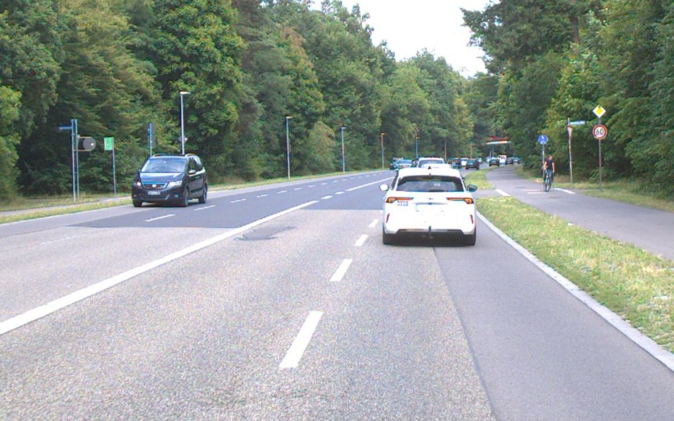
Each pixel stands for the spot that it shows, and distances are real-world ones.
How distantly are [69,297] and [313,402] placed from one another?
19.7 feet

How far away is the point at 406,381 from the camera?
7.59 m

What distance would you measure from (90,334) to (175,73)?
5907 centimetres

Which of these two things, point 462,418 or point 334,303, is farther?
point 334,303

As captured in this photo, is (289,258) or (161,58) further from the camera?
(161,58)

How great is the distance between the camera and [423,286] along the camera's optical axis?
43.3ft

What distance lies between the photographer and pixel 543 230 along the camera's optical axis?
23.3 m

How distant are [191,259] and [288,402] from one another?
10.4m

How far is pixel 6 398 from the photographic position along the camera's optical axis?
276 inches

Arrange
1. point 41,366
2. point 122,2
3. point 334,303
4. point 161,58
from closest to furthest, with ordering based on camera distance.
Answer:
point 41,366, point 334,303, point 122,2, point 161,58

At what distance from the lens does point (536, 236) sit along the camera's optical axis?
21.7 m

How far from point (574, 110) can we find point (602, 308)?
48.8 m

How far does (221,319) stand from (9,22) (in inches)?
1415

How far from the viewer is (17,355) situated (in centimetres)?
853

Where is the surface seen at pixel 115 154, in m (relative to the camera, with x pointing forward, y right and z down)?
(58.73, -12.05, -2.95)

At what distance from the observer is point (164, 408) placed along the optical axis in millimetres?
6704

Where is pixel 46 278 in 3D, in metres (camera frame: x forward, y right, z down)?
(14.38, -3.84, 0.85)

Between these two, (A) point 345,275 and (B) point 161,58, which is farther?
(B) point 161,58

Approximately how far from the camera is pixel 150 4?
63.4 metres

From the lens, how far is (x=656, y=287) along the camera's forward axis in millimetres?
12711

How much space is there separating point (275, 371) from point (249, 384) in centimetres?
50

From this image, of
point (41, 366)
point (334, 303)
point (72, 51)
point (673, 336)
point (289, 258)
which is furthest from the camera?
point (72, 51)

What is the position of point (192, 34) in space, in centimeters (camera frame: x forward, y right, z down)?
(6723, -908, -1061)
